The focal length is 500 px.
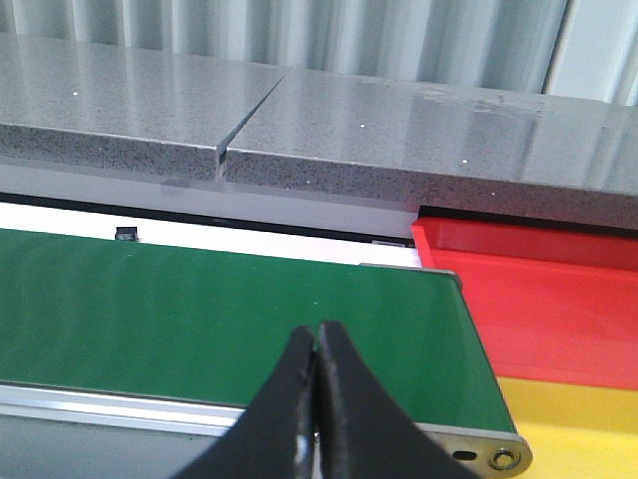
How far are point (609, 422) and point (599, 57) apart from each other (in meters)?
0.909

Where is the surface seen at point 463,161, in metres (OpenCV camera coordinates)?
(0.160, -0.086, 0.553)

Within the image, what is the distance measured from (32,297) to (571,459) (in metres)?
0.353

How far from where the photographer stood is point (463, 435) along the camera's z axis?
9.69 inches

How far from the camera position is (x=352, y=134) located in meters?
0.613

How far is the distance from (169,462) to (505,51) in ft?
3.503

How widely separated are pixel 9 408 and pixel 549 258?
511 millimetres

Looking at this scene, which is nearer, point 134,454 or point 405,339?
point 134,454

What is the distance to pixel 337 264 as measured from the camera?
378mm

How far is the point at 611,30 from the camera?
3.243 feet

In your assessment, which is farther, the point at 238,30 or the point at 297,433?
the point at 238,30

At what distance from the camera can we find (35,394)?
0.808ft

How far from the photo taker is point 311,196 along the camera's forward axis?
1.775ft

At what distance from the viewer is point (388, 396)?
0.083 metres

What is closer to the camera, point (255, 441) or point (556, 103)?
point (255, 441)

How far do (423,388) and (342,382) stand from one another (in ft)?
0.660

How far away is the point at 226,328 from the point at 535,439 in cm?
21.6

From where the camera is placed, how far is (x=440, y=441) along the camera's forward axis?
9.74 inches

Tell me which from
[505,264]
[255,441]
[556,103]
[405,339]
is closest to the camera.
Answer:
[255,441]

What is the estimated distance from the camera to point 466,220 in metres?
0.548

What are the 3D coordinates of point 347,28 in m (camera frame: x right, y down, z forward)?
(0.060, -0.451, 1.057)

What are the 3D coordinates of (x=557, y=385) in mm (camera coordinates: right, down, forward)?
(161, 98, 341)

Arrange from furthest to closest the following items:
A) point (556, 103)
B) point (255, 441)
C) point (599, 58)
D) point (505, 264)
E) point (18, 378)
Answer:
point (599, 58), point (556, 103), point (505, 264), point (18, 378), point (255, 441)
